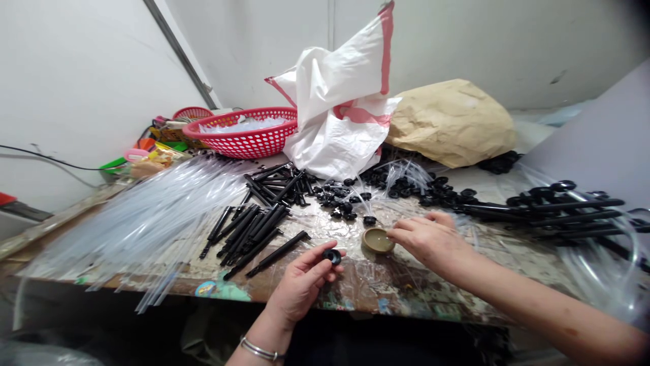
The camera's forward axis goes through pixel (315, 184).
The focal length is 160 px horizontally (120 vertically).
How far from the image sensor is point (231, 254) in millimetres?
312

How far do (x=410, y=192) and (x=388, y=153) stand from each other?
0.782ft

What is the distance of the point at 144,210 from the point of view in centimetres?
38.4

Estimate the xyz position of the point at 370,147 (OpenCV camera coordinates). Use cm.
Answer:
(15.2, -13.6, 44.6)

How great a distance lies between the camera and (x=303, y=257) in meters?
0.255

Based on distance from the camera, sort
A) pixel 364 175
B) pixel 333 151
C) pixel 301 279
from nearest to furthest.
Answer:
pixel 301 279 < pixel 333 151 < pixel 364 175

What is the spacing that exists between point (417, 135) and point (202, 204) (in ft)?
2.105

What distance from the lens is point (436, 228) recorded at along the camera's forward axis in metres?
0.226

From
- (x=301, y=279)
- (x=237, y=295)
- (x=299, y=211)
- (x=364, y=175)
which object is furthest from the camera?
(x=364, y=175)

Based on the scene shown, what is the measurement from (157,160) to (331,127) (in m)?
0.571

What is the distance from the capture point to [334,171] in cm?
45.1

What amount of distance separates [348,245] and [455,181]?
397 mm

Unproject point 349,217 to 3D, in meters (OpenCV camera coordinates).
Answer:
(0.075, 0.096, 0.361)

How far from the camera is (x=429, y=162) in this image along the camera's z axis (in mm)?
491

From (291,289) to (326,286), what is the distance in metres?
0.080

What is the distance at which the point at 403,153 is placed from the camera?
21.59 inches

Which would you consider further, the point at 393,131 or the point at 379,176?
the point at 393,131

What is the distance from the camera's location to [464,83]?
54.2 cm

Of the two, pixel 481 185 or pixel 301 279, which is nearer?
pixel 301 279

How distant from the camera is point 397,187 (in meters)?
0.431

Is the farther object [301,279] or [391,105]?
[391,105]

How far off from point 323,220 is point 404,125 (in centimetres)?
46.9

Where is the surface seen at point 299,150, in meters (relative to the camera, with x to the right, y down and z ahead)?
(-0.054, -0.149, 0.526)
